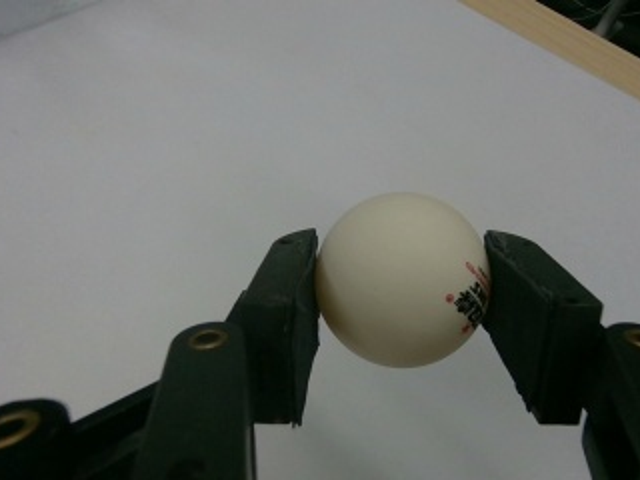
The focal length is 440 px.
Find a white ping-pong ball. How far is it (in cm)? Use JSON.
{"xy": [403, 277], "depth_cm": 8.0}
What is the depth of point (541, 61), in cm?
30.6
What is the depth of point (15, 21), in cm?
26.9
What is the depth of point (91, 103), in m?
0.241
